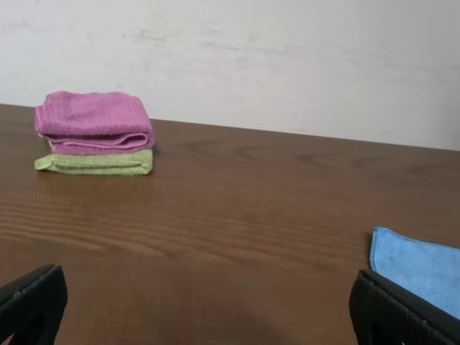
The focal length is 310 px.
Lining my fingers up with the blue cloth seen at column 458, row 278 takes a sideways move of 27.4 cm to the right.
